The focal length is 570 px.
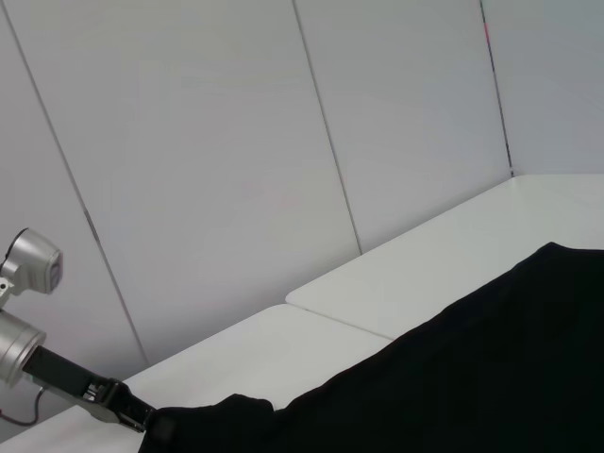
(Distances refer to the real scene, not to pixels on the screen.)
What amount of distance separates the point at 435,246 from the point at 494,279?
0.612ft

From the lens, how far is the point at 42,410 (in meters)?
0.74

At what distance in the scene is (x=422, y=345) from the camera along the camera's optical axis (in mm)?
605

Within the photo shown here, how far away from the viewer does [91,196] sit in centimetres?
74.9

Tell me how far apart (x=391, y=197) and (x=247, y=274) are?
292mm

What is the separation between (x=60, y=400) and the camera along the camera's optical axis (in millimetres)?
740

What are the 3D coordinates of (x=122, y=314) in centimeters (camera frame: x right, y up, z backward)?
(-25.3, -11.8, -78.5)

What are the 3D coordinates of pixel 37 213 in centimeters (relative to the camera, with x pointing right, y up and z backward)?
(-33.8, 1.8, -72.1)

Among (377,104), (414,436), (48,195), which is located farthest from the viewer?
(377,104)

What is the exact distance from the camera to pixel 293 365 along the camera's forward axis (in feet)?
2.14

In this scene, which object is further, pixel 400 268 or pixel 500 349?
pixel 400 268

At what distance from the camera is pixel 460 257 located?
81.8 centimetres

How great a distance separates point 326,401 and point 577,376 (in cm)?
22.4

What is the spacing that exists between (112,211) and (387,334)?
394 millimetres

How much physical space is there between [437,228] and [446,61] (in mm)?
299

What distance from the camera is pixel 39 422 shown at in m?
0.73

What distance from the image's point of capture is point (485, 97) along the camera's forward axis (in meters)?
1.07

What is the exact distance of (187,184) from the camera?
809 mm

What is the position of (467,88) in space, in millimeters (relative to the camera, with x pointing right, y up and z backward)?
(290, 254, -1043)

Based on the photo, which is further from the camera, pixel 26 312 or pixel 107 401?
pixel 26 312

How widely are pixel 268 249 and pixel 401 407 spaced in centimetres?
41.6

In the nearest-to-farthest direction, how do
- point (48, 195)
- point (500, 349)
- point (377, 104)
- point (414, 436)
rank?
point (414, 436)
point (500, 349)
point (48, 195)
point (377, 104)

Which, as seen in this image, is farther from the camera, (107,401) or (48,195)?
(48,195)
